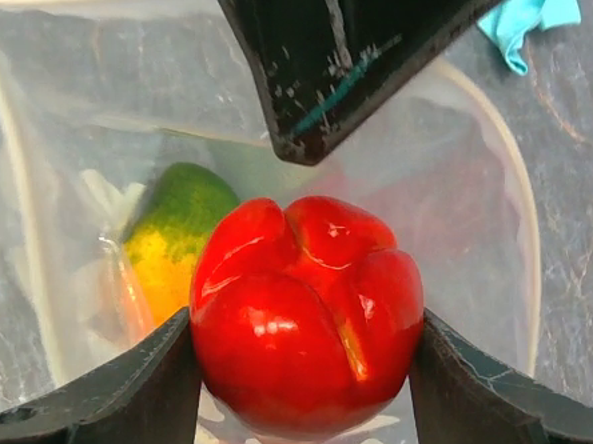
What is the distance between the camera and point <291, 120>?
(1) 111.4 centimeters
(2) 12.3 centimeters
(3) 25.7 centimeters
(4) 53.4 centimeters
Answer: (2) 12.3 centimeters
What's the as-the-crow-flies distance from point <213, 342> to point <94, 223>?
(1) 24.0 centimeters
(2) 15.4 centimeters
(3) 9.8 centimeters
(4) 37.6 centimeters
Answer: (1) 24.0 centimeters
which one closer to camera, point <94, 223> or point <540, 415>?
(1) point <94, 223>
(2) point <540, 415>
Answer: (2) point <540, 415>
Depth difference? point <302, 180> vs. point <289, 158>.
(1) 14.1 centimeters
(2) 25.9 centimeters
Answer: (2) 25.9 centimeters
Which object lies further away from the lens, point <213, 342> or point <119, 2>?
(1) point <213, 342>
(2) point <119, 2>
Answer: (2) point <119, 2>
